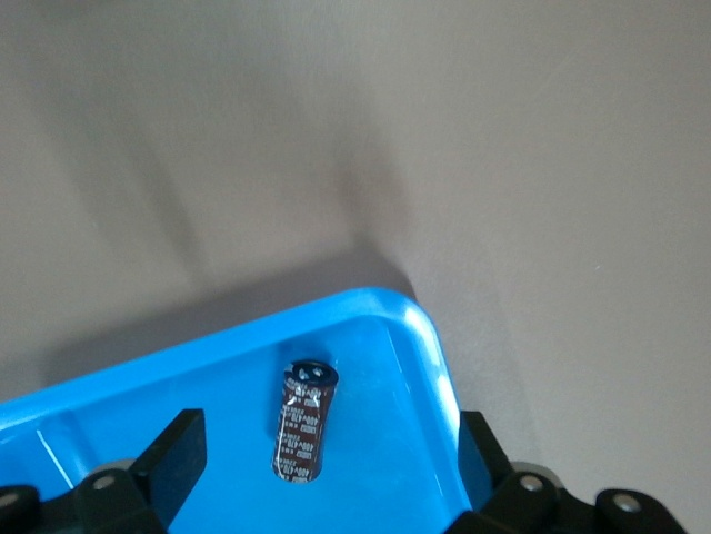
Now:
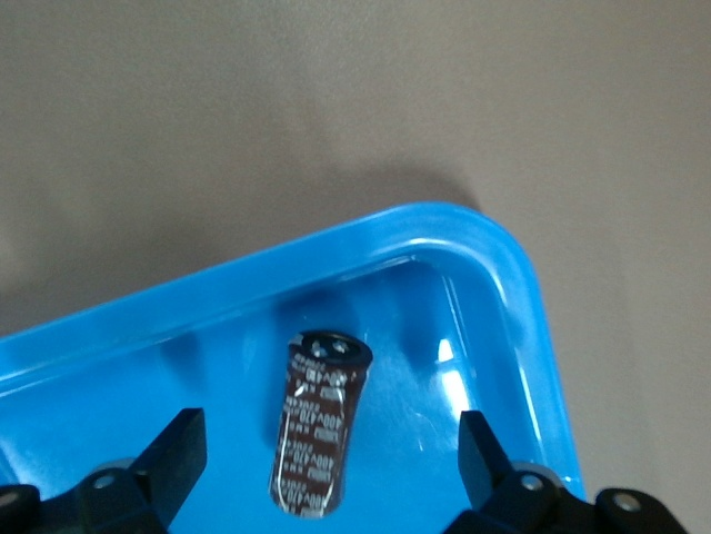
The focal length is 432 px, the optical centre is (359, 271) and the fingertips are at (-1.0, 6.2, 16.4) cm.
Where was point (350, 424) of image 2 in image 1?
[324, 422]
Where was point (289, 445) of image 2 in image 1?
[284, 436]
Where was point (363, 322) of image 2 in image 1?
[334, 356]
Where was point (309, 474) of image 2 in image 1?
[297, 454]
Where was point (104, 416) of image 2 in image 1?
[158, 420]
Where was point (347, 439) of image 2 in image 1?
[322, 432]
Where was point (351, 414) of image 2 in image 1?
[324, 415]
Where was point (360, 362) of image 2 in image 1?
[330, 382]
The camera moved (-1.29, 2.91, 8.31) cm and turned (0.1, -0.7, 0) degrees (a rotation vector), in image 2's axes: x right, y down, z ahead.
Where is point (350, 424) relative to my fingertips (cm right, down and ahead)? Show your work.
In image 1: (324, 422)
Lens distortion: small
With the camera's turn undone = (324, 422) rotated by (-0.1, 0.7, 0) degrees = (329, 423)
Shift in x = 329 − 350 = -21 px
Pixels from centre = 329 − 359 = -30 px
Depth = (focal length × move right − pixels from centre × move ahead) ÷ shift = (432 × (-1.29) − (-30) × 8.31) ÷ (-21) = (-557.28 − (-249.3)) ÷ (-21) = -307.98 ÷ (-21) = 14.7 cm
Right of the camera = (x − centre x) × depth ÷ focal length = (350 − 359) × 14.7 ÷ 432 = -0.3 cm
Down from the camera = (y − centre y) × depth ÷ focal length = (424 − 271) × 14.7 ÷ 432 = 5.2 cm
Offset = (right, down, depth) − fingertips = (-0.3, 5.2, 14.7) − (-1.0, 6.2, 16.4) = (0.7, -1.0, -1.7) cm
Between the fingers? maybe
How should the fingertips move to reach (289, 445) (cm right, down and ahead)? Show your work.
In image 1: (284, 436)
Lens distortion: small
With the camera's turn undone = (284, 436) rotated by (-0.1, 0.7, 0) degrees = (289, 437)
Shift in y = 437 − 445 = -8 px, too small to triangulate
Estimated depth ≈ 14.7 cm
Right of the camera = (x − centre x) × depth ÷ focal length = (289 − 359) × 14.7 ÷ 432 = -2.4 cm
Down from the camera = (y − centre y) × depth ÷ focal length = (445 − 271) × 14.7 ÷ 432 = 5.9 cm
Offset = (right, down, depth) − fingertips = (-2.4, 5.9, 14.7) − (-1.0, 6.2, 16.4) = (-1.4, -0.3, -1.7) cm
Between the fingers? yes
